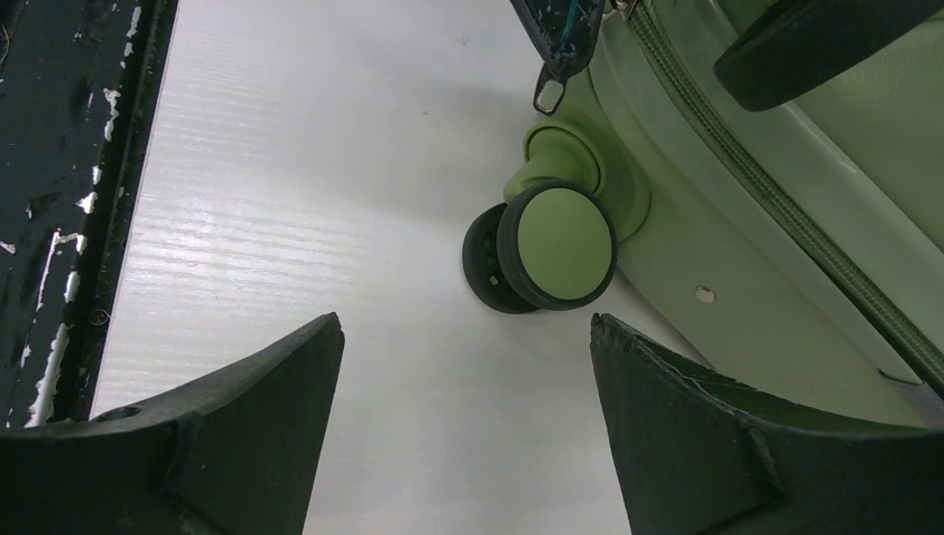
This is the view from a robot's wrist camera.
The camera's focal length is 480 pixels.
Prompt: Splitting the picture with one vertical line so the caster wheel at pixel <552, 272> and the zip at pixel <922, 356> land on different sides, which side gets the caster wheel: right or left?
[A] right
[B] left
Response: [B] left

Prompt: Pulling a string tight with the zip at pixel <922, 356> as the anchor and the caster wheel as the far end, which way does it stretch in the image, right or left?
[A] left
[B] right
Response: [A] left

